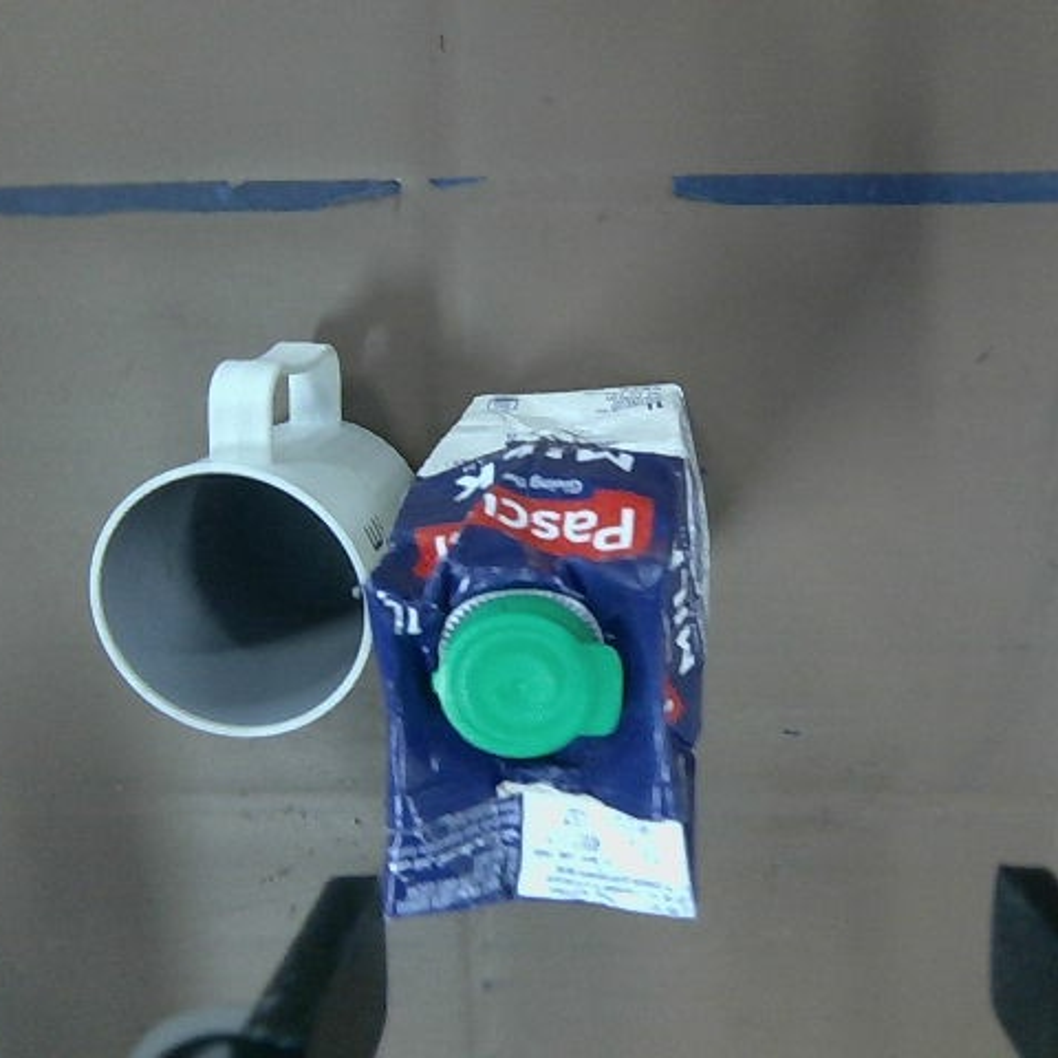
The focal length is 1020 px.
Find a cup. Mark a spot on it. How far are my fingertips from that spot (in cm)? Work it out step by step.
Where the fingertips would meet: at (683, 905), depth ≈ 16.0 cm
Cup: at (228, 583), depth ≈ 35.5 cm
Ahead = object depth − fingertip depth = 35.5 − 16.0 = 19.5 cm
Right of the fingertips ≈ -14.6 cm
Down from the fingertips ≈ -3.9 cm
Total distance = √(ahead² + right² + down²) = √(19.5² + (-14.6)² + (-3.9)²) = 24.7 cm
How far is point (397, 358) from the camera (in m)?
0.36
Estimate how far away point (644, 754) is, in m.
0.20
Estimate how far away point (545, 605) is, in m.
0.20
